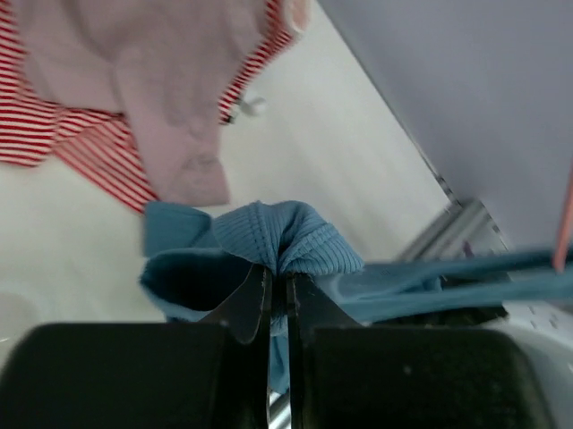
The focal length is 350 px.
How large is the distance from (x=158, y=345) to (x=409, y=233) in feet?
2.069

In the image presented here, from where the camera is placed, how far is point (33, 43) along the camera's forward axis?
1.295 feet

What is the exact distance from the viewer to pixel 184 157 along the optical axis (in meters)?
0.439

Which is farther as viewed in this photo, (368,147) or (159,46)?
(368,147)

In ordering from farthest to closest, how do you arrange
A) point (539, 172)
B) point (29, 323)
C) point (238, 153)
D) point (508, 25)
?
point (539, 172), point (508, 25), point (238, 153), point (29, 323)

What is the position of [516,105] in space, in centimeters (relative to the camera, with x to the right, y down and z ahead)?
(40.3, -19.8, 61.0)

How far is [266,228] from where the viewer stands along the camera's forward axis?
0.439 feet

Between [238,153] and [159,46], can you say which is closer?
[159,46]

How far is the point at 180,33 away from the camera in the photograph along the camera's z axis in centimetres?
36.2

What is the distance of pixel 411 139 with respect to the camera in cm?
70.4

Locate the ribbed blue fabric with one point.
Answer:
(286, 237)

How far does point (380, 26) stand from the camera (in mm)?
707

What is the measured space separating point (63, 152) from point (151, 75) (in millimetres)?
137

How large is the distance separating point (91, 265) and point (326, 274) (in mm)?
354

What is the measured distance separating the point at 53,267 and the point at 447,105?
713 mm

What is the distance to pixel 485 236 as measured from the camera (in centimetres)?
71.4

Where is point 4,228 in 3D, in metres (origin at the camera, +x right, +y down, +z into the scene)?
(-0.296, 0.011, 0.360)

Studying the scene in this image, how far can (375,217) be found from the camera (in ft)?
1.961
